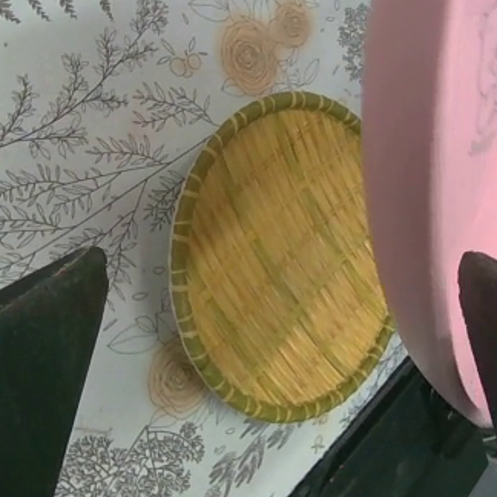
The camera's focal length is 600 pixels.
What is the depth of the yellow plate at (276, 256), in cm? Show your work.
True span ≈ 16.7 cm
Opposite edges: (248, 108), (300, 421)
Span in pixels = √((300 − 248)² + (421 − 108)²) = 317 px
Depth = focal length × true span ÷ span in pixels = 600 × 16.7 ÷ 317 = 31.6 cm
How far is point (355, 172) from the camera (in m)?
0.368
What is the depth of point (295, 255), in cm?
34.2
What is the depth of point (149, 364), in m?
0.286
